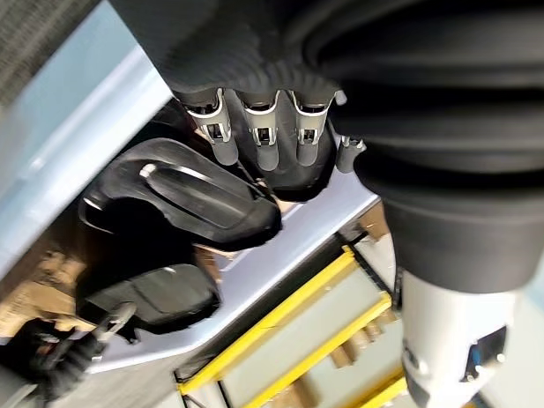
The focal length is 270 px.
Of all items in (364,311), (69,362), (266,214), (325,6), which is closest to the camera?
(325,6)

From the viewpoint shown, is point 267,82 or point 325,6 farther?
point 267,82

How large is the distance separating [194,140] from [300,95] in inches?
9.88

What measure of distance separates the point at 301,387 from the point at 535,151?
155.0 centimetres

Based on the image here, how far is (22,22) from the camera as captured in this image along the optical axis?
0.497 meters

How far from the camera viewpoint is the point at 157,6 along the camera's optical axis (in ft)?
0.221

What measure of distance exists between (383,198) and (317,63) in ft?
0.114

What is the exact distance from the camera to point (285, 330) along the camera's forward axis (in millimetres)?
1438

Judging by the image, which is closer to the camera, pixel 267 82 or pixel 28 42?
pixel 267 82

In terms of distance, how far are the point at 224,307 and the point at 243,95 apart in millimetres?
489

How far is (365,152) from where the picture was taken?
0.072 metres

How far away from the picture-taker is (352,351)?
1277 millimetres

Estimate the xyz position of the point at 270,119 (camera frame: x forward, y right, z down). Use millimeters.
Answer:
(138, -1, -41)

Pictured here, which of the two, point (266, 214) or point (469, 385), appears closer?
point (469, 385)

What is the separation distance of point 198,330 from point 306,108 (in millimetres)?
490

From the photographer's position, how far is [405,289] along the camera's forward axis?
0.246ft

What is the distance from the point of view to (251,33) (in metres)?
0.067

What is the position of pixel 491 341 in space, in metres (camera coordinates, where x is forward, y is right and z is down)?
(0.067, 0.056, 0.035)

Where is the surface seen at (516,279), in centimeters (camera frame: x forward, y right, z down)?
(5.7, 5.3, 1.6)

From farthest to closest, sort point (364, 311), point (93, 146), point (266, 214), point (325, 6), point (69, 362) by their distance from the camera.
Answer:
point (364, 311) → point (266, 214) → point (69, 362) → point (93, 146) → point (325, 6)

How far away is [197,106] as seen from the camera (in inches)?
4.76

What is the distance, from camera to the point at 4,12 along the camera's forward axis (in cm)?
48.0

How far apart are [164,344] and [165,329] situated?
0.089ft
